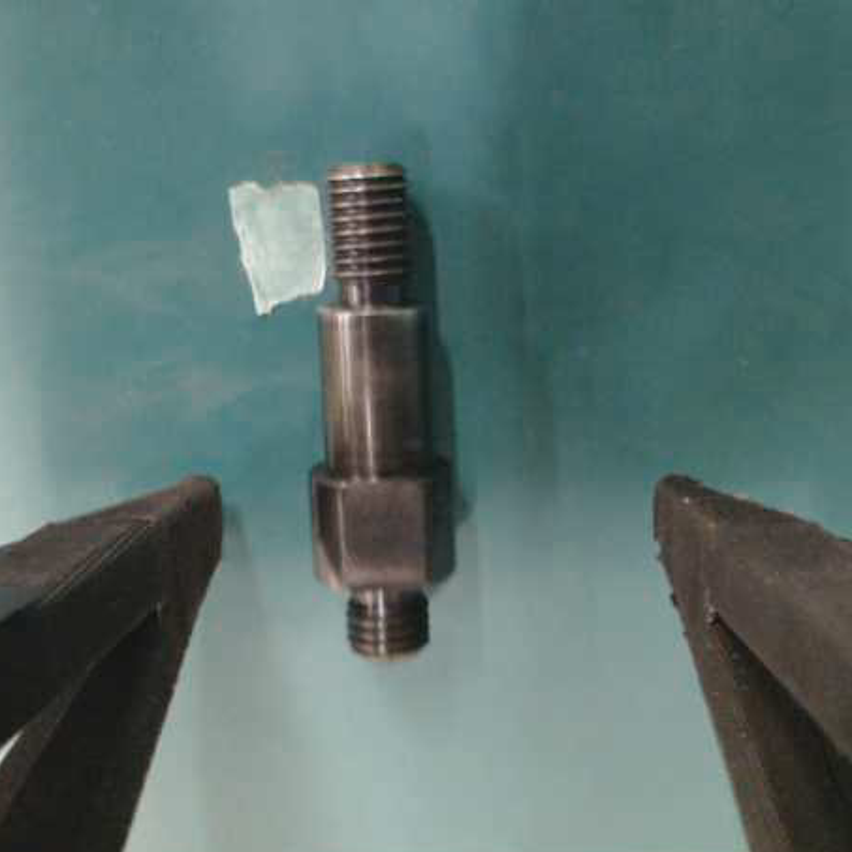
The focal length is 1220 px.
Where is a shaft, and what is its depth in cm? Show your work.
Position in the image: (373, 403)
Edges: (382, 164), (382, 659)
Span in the image = 659 − 164 = 495 px
Physical span ≈ 6.2 cm
Distance = focal length × physical span ÷ span in the image = 1220 × 6.2 ÷ 495 = 15.3 cm
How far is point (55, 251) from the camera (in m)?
0.15
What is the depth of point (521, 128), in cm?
15.2
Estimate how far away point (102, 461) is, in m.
0.16
